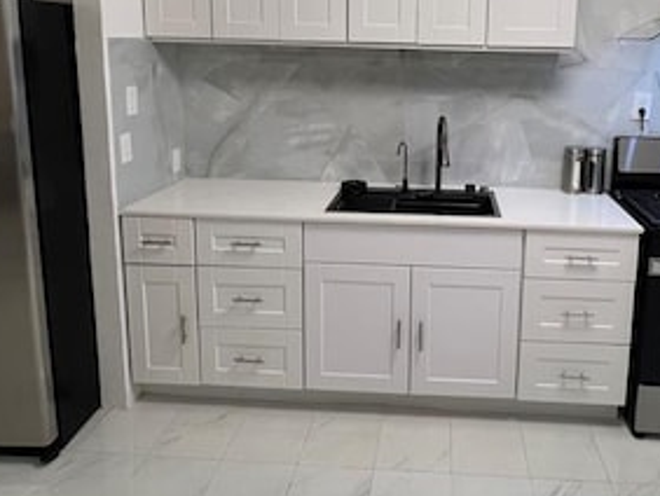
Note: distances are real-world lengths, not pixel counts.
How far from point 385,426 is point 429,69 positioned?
5.55 feet

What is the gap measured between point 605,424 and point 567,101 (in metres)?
1.52

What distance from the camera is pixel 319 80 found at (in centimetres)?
296

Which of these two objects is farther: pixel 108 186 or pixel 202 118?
pixel 202 118

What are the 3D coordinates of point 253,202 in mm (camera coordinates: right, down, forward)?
(-324, -238, 2773)

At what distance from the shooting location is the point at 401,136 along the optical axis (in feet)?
9.75

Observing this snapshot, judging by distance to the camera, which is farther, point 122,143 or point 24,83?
point 122,143

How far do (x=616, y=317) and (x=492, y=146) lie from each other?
3.33 ft

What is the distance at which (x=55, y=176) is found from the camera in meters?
2.49

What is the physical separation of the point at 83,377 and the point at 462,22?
2.26 meters

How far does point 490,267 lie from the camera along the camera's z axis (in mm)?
2483

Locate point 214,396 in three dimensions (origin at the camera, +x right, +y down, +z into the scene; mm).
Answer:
(-504, 650, 3037)

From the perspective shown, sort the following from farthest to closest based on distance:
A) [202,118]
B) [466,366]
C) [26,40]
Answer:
[202,118] > [466,366] > [26,40]

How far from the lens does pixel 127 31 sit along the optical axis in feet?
8.56

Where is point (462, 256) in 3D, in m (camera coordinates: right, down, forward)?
(0.58, 0.02, 2.49)

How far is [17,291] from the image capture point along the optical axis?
2.45m

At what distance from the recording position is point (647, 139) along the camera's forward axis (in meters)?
2.66

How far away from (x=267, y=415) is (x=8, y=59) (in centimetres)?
180

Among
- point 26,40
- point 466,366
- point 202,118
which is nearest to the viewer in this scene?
point 26,40

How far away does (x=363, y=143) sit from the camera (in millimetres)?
3021

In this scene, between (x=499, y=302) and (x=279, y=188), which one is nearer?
(x=499, y=302)

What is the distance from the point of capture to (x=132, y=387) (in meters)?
3.00

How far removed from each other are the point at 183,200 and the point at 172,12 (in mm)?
862
